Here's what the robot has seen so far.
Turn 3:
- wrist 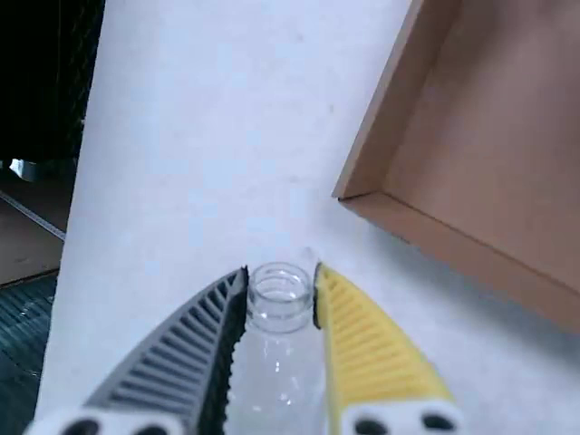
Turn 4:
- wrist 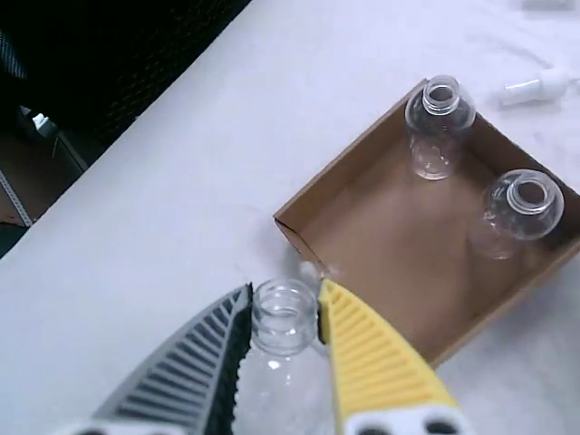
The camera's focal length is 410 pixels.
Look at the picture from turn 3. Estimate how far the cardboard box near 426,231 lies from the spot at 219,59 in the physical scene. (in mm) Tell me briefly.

About 160 mm.

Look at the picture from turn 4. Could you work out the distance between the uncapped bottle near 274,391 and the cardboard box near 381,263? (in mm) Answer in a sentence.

My estimate is 133 mm.

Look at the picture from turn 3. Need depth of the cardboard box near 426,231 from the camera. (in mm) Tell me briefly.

Roughly 180 mm.

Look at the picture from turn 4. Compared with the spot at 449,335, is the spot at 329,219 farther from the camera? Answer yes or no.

yes

